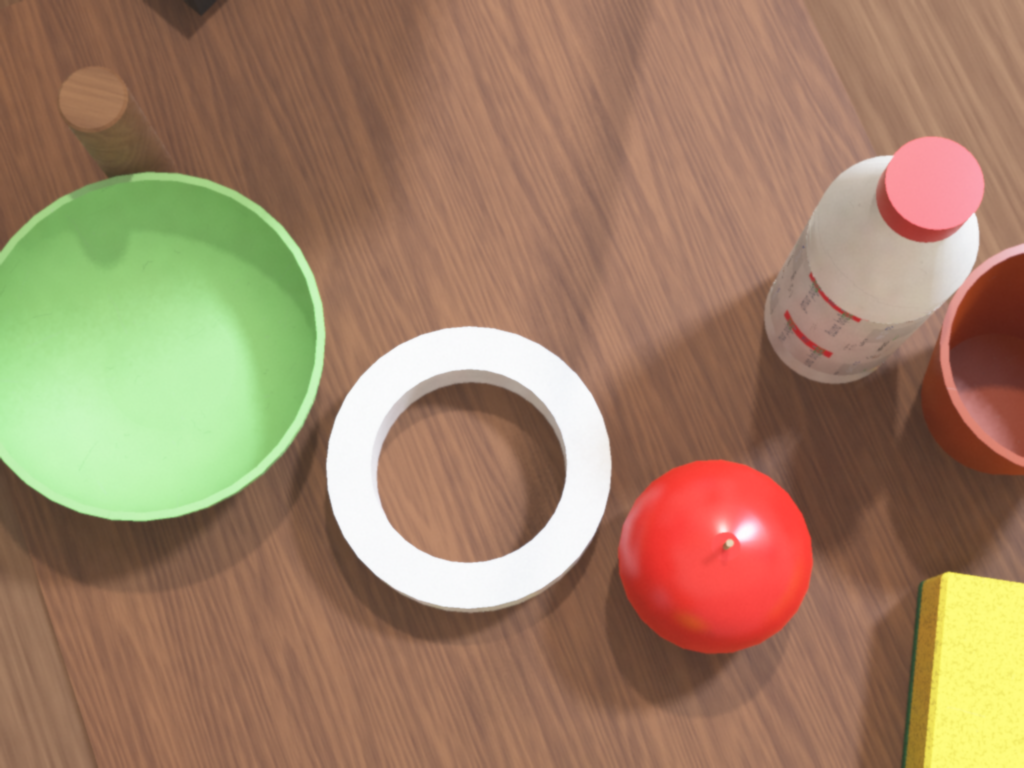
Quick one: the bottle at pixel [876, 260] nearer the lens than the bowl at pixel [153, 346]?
Yes
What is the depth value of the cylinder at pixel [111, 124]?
548mm
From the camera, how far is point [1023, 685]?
544mm
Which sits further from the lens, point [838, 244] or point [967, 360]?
Point [967, 360]
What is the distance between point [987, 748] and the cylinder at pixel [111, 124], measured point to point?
390mm
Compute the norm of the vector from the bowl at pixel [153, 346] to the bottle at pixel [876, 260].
292mm
